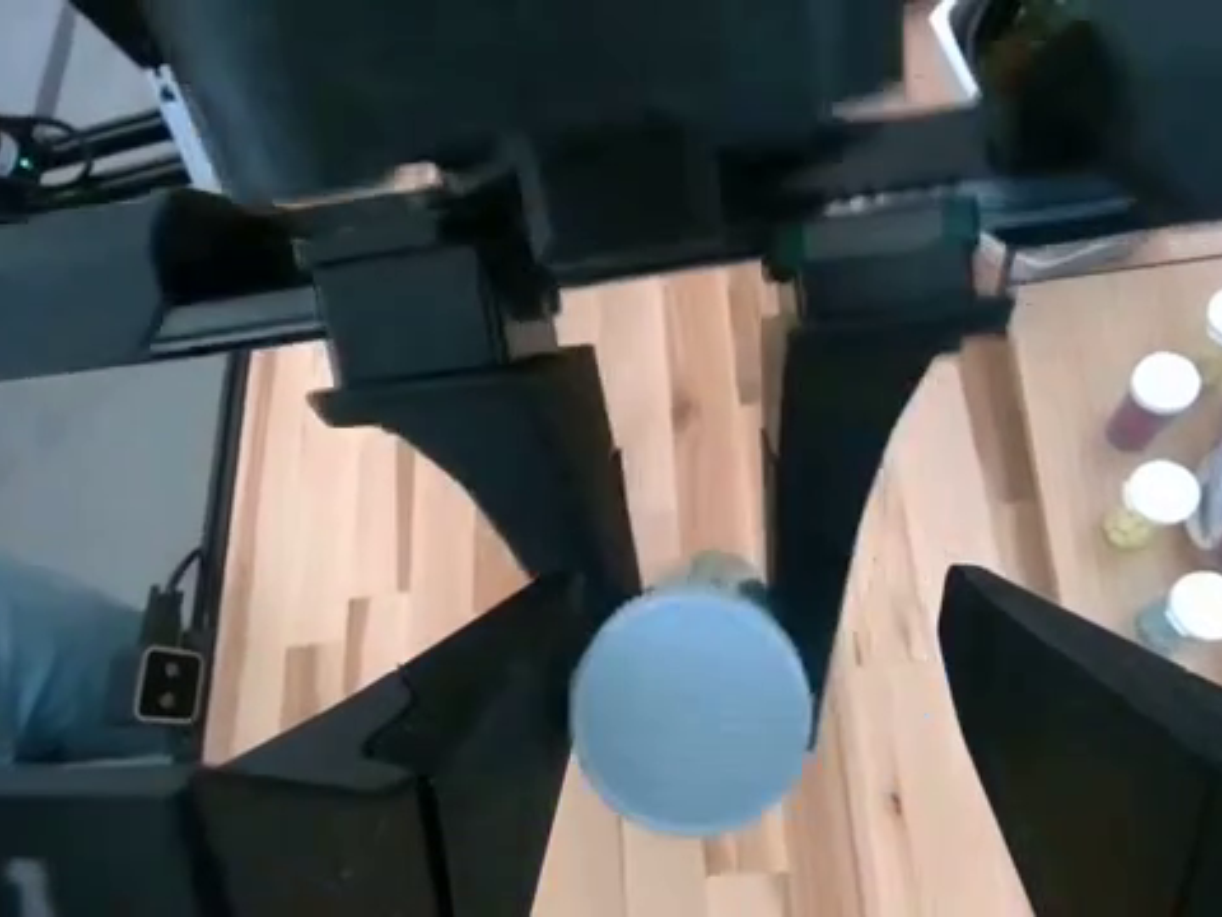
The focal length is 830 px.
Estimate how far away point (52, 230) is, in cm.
10.0
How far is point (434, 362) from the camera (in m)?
0.109
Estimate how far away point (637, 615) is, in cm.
9.1
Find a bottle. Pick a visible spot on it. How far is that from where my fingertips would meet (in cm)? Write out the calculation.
Where the fingertips would meet: pixel (771, 602), depth ≈ 10.9 cm
Bottle: pixel (1202, 610), depth ≈ 32.1 cm
Forward = object depth - fingertip depth = 32.1 - 10.9 = 21.2 cm
Right of the fingertips ≈ 19.0 cm
Down from the fingertips ≈ 4.0 cm
Distance = √(forward² + right² + down²) = √(21.2² + 19.0² + 4.0²) = 28.7 cm
